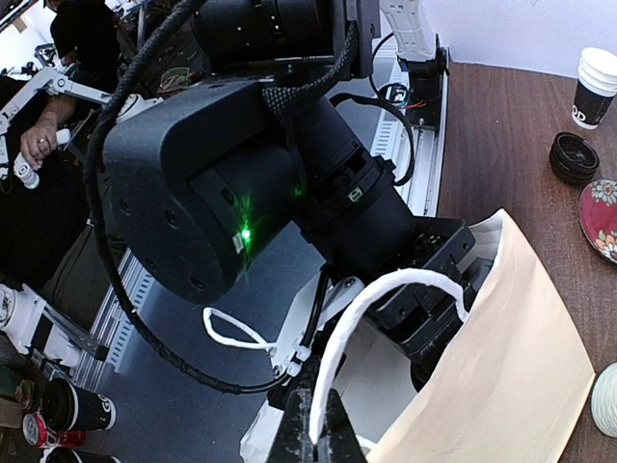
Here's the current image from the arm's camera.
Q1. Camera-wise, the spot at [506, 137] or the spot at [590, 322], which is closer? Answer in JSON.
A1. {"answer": "spot at [590, 322]"}

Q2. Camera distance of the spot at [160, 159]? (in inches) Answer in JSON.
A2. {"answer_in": 3.2}

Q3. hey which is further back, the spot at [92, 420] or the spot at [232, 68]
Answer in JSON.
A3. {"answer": "spot at [92, 420]"}

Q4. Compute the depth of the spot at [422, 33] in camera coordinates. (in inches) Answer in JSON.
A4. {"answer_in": 17.4}

